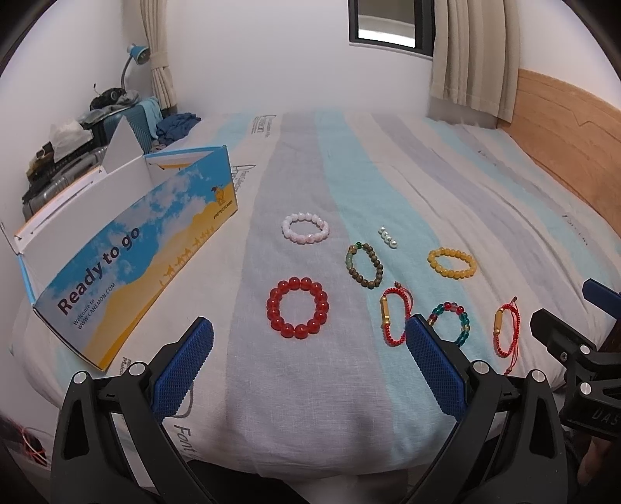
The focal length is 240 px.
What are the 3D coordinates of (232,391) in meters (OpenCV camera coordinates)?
(-0.067, 0.121, 0.178)

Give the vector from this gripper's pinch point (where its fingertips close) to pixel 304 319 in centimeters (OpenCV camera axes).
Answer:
(-0.4, 3.2, 10.9)

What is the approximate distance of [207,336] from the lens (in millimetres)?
104

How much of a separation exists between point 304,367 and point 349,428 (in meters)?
0.070

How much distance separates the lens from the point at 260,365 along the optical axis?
19.9cm

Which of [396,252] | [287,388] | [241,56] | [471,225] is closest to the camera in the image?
[287,388]

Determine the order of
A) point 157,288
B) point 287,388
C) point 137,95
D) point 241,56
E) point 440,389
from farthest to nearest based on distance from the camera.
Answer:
point 241,56
point 137,95
point 157,288
point 287,388
point 440,389

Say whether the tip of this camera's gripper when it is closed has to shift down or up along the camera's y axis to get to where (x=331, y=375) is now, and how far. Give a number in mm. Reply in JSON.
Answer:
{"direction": "down", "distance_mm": 74}

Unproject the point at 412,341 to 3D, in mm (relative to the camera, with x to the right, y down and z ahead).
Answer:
(49, 41, 101)

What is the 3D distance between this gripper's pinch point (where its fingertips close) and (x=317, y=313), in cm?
11.0

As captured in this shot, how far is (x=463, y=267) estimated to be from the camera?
293mm

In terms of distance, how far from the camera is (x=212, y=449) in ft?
0.445

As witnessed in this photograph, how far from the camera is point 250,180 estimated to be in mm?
517

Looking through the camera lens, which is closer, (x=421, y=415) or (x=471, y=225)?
(x=421, y=415)

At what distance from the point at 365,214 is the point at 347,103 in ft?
3.312

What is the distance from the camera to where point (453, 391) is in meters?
0.060

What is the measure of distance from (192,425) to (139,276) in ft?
0.556

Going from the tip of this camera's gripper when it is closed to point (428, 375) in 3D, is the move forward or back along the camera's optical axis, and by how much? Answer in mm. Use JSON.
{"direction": "back", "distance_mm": 50}

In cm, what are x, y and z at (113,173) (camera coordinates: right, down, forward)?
(-37.2, -15.5, 32.0)

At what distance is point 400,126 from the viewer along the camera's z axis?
36.87 inches

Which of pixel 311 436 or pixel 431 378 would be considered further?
pixel 311 436

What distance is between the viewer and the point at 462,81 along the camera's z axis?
0.828 meters

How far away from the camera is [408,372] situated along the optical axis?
19.2 centimetres

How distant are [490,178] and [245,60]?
47.73 inches

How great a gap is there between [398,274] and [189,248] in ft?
0.919

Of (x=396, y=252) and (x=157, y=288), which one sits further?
(x=396, y=252)

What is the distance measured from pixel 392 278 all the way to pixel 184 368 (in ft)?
0.845
